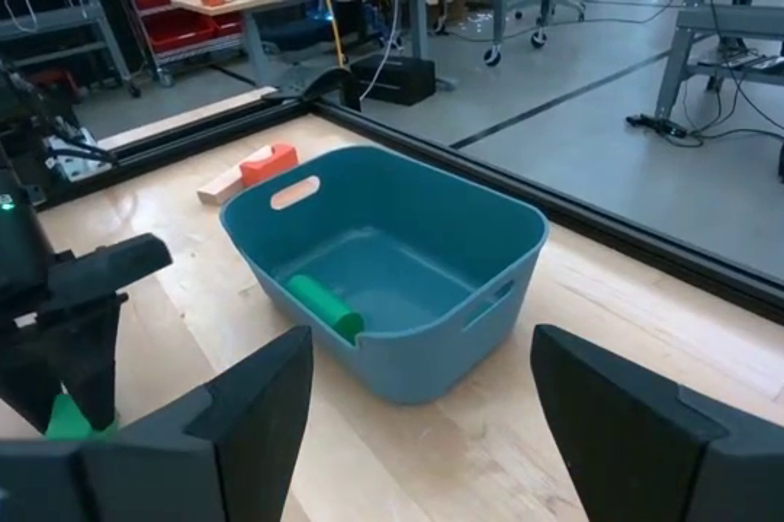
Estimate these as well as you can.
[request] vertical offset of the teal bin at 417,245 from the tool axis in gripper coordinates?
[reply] 6.7 centimeters down
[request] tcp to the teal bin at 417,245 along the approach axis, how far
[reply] Approx. 27.0 centimeters
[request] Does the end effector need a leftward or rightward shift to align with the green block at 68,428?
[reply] Left
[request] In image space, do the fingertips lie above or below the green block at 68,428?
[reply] Above
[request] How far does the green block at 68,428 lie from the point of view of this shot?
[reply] Approx. 27.0 centimeters
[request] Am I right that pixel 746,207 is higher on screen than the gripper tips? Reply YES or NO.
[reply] YES
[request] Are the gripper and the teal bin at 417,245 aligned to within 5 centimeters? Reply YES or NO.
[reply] NO
